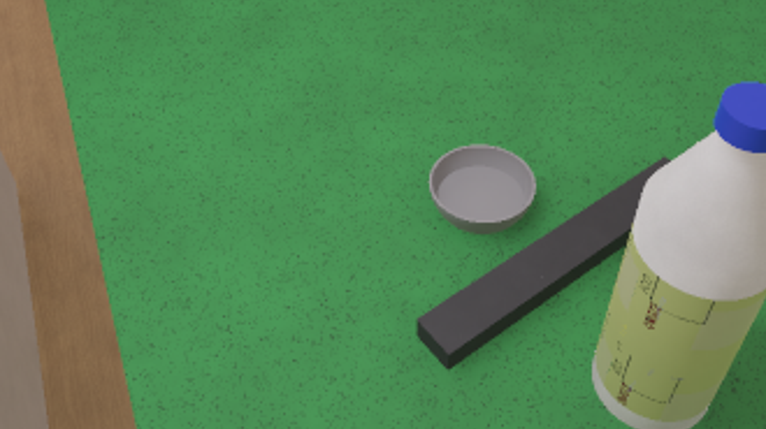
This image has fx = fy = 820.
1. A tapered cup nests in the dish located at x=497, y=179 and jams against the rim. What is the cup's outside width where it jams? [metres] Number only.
0.071
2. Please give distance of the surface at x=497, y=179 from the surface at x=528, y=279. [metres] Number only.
0.100
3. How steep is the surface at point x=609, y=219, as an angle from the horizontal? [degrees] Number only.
0
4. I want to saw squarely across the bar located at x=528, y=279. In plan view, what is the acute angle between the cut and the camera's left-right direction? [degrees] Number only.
55
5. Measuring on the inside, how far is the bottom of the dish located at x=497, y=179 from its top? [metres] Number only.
0.016
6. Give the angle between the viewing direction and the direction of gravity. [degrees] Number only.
41
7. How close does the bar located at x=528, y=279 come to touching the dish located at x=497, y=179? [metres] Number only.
0.022
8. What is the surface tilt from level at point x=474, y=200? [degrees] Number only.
0
